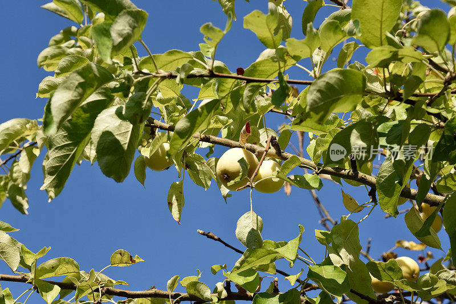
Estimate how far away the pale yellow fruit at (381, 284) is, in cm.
242.8
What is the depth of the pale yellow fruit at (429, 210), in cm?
233.8
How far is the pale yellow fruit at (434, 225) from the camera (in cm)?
242.9
